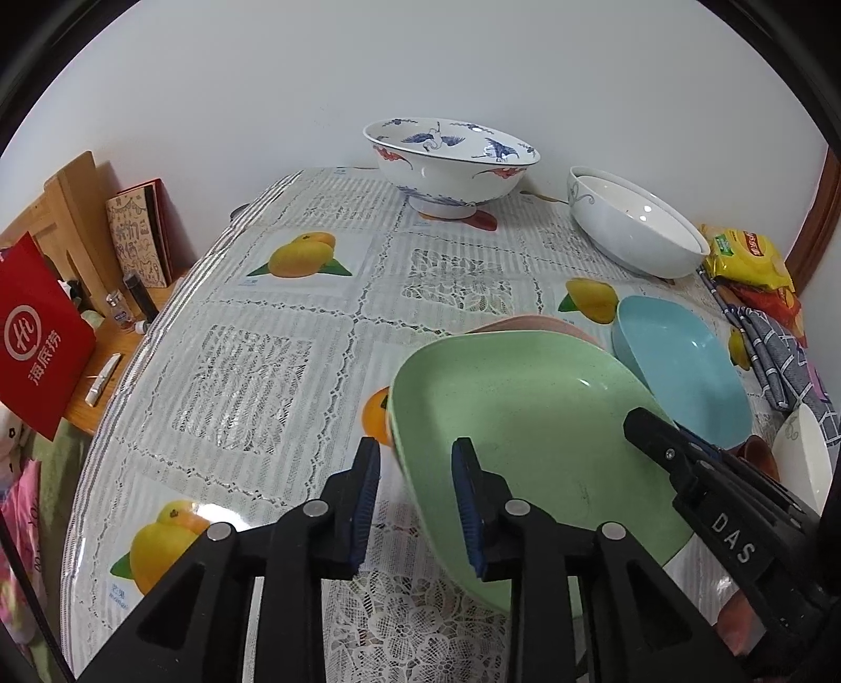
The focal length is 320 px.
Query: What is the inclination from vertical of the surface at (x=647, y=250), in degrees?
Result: 22°.
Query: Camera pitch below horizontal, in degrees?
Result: 49°.
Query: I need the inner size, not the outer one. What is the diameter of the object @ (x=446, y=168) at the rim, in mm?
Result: 167 millimeters.
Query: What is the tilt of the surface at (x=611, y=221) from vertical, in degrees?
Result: 15°.
